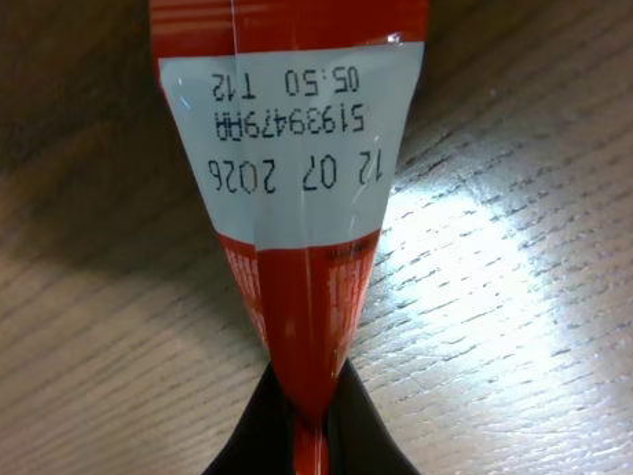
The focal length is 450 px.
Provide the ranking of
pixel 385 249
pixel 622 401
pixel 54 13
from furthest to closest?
1. pixel 622 401
2. pixel 385 249
3. pixel 54 13

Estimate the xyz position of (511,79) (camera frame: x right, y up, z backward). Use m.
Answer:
(0.028, 0.022, -0.063)

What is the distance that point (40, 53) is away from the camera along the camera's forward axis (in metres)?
0.061

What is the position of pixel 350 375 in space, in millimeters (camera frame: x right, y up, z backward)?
(6, -27, -88)

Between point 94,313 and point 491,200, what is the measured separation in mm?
79

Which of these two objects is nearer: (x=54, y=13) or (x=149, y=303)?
(x=54, y=13)

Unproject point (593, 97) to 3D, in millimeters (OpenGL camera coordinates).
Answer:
(40, 20, -65)

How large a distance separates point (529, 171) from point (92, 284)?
8.1 cm

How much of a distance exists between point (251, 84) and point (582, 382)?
0.095 metres

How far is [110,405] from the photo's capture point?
0.351 feet

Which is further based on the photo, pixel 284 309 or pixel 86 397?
pixel 86 397

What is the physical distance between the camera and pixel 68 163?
71 millimetres

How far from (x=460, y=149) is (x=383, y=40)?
0.023 meters

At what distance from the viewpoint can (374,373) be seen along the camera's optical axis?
0.324 ft

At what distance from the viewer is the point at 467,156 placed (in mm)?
70

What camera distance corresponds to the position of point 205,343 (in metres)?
0.094

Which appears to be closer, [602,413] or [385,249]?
[385,249]

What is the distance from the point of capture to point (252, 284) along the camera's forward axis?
0.221 ft

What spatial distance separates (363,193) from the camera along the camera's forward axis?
63mm

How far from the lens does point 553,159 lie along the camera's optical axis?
0.070 metres

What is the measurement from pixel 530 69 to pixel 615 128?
17 millimetres

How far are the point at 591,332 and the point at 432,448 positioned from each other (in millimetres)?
49

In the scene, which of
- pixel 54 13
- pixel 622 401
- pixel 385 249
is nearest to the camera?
pixel 54 13
